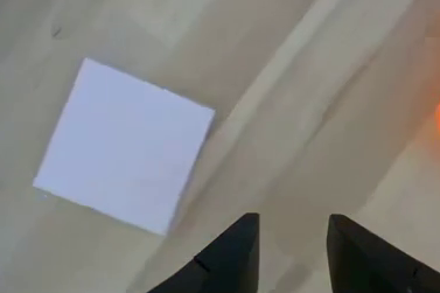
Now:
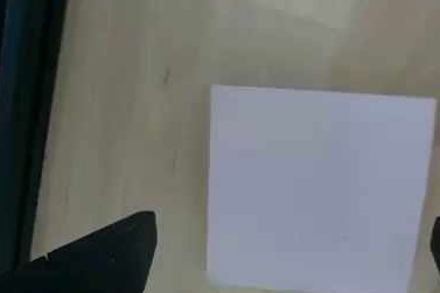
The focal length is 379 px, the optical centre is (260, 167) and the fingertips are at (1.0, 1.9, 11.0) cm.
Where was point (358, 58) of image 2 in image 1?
[176, 69]
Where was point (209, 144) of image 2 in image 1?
[68, 94]
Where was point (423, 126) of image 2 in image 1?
[201, 125]
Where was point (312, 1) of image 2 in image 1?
[160, 27]
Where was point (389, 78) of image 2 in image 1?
[188, 85]
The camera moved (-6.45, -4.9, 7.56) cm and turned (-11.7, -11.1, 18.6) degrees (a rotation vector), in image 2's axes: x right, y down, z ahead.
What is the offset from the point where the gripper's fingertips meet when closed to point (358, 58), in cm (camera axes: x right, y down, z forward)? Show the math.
Same point in image 1: (176, 69)
Lens distortion: small
Corrected for the turn = (176, 69) rotated by (11.7, 11.1, -18.6) degrees = (206, 9)
Shift in x = 206 − 358 = -152 px
Pixels from centre = 206 − 260 = -54 px
Depth = (focal length × move right − pixels from centre × move ahead) ÷ shift = (379 × (-6.45) − (-54) × 7.56) ÷ (-152) = (-2444.55 − (-408.24)) ÷ (-152) = -2036.31 ÷ (-152) = 13.4 cm
Right of the camera = (x − centre x) × depth ÷ focal length = (358 − 260) × 13.4 ÷ 379 = 3.5 cm
Down from the camera = (y − centre y) × depth ÷ focal length = (58 − 167) × 13.4 ÷ 379 = -3.9 cm
From the fingertips = (right, down, depth) − fingertips = (3.5, -3.9, 13.4) − (1.0, 1.9, 11.0) = (2.5, -5.8, 2.4) cm
Between the fingers? no
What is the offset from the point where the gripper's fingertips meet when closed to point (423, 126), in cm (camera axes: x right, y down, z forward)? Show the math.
Same point in image 1: (201, 125)
Lens distortion: small
Corrected for the turn = (201, 125) rotated by (11.7, 11.1, -18.6) degrees = (250, 56)
Shift in x = 250 − 423 = -173 px
Pixels from centre = 250 − 260 = -10 px
Depth = (focal length × move right − pixels from centre × move ahead) ÷ shift = (379 × (-6.45) − (-10) × 7.56) ÷ (-173) = (-2444.55 − (-75.6)) ÷ (-173) = -2368.95 ÷ (-173) = 13.7 cm
Right of the camera = (x − centre x) × depth ÷ focal length = (423 − 260) × 13.7 ÷ 379 = 5.9 cm
Down from the camera = (y − centre y) × depth ÷ focal length = (126 − 167) × 13.7 ÷ 379 = -1.5 cm
From the fingertips = (right, down, depth) − fingertips = (5.9, -1.5, 13.7) − (1.0, 1.9, 11.0) = (4.9, -3.4, 2.7) cm
Between the fingers? no
